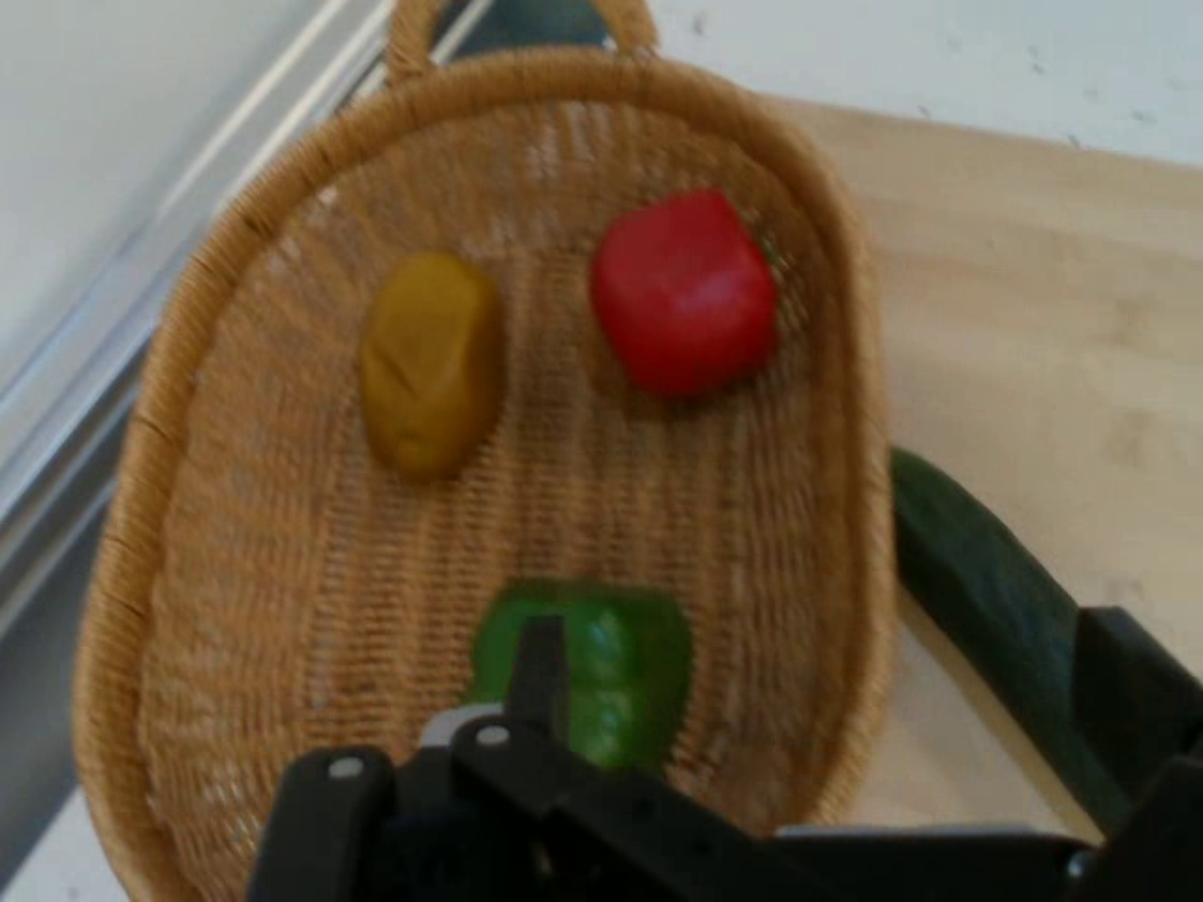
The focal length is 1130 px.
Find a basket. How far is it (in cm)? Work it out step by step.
Location: (190, 622)
Endpoints: (125, 462), (883, 417)
Span in the image = √((883 − 125)² + (462 − 417)²) = 759 px
Actual span ≈ 26.4 cm
Distance = focal length × actual span ÷ span in the image = 1130 × 26.4 ÷ 759 = 39.3 cm
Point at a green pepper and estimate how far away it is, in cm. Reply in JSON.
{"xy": [611, 649], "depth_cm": 33.2}
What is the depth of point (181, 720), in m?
0.402
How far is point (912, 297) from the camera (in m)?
0.465
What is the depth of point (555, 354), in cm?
47.1
